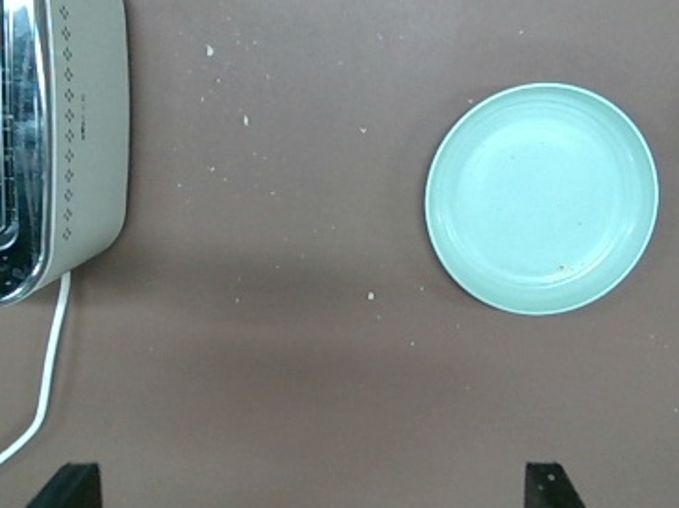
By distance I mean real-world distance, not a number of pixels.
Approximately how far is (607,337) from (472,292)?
0.14 metres

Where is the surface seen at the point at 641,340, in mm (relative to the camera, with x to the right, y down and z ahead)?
(273, 78, 645)

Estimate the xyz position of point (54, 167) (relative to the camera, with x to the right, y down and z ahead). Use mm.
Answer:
(-177, -55, 449)

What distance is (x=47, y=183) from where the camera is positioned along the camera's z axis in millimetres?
446

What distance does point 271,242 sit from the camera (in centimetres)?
62.9

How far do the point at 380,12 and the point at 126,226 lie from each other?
0.28 m

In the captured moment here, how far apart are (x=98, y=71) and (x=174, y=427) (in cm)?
32.8

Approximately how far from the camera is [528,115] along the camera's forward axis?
1.946 feet

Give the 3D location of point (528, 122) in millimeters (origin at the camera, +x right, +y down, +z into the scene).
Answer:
(160, -112, 595)

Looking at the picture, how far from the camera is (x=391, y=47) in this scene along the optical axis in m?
0.59

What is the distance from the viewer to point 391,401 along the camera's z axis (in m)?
0.66

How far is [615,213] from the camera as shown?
0.61m

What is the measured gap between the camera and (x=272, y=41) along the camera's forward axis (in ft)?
1.95

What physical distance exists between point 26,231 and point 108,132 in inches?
4.84

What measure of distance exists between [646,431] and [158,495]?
45.6 centimetres

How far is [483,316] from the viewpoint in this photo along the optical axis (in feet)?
2.11

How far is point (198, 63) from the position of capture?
59.8 cm

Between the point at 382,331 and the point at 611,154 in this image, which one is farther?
the point at 382,331

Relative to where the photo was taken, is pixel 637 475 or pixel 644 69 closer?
pixel 644 69

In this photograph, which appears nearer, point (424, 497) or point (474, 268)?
point (474, 268)

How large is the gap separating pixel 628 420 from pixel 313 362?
295 millimetres
